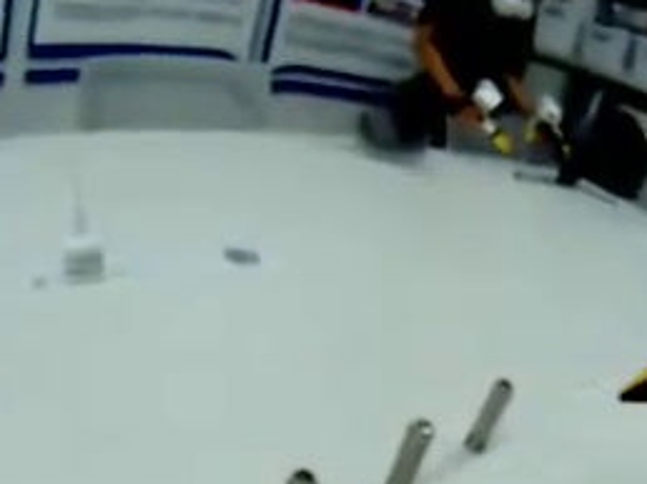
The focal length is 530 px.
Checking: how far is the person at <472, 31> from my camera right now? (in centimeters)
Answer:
146.4 cm
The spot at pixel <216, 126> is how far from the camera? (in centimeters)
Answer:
112.5 cm
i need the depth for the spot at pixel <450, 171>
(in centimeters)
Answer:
122.7 cm
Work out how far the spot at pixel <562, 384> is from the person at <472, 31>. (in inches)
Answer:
50.9 in
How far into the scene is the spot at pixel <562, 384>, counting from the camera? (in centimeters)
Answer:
44.8 cm
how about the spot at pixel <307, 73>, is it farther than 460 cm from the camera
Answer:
no
